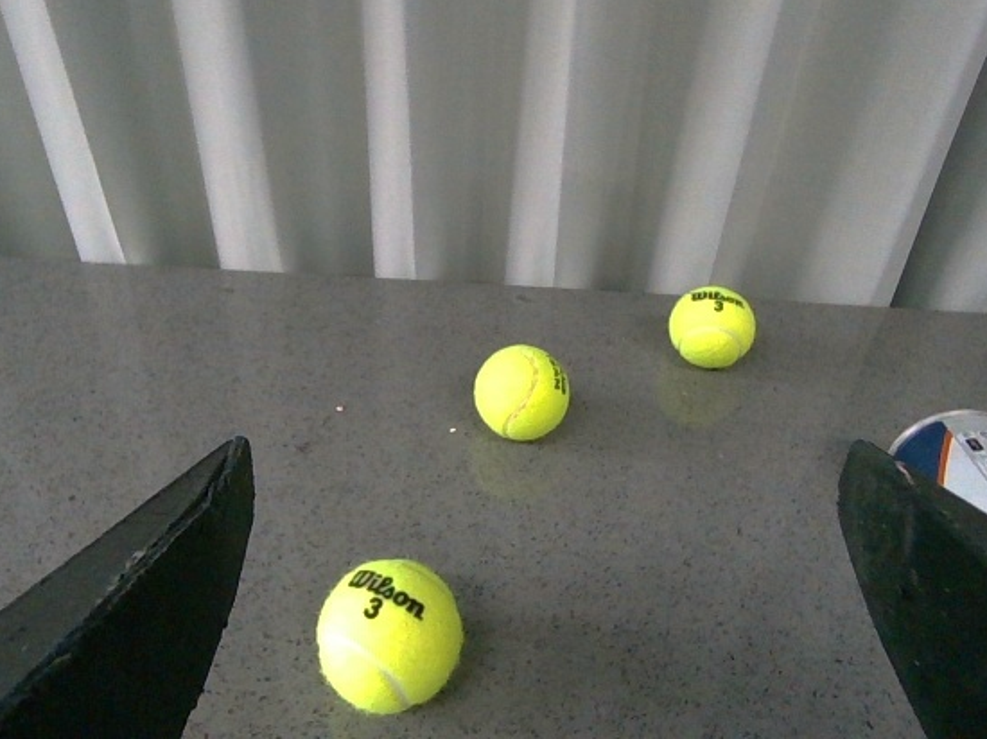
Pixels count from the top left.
Input: From the wrist camera view, is the tennis can on the gripper's left side? Reply YES or NO.
Output: NO
Input: To aim at the Wilson ball, where should the TCP go, across and up or down? A rough figure will do.
Output: left: 47 mm; down: 210 mm
Input: How much approach distance remains between the fingertips and the tennis can? A rough figure will do.
Output: 217 mm
Input: After going 300 mm forward, am I still short of the Wilson ball? Reply YES or NO.
Output: NO
